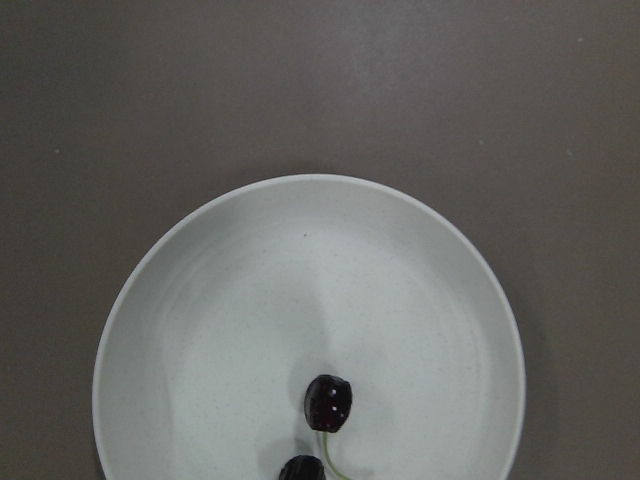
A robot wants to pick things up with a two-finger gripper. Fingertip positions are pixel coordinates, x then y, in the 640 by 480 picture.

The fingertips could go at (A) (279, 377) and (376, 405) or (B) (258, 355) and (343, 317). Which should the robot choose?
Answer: A

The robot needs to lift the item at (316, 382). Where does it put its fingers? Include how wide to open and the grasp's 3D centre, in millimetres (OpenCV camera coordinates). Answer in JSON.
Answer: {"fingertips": [[283, 418], [368, 380]], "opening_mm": 46, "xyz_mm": [3, 81, 231]}

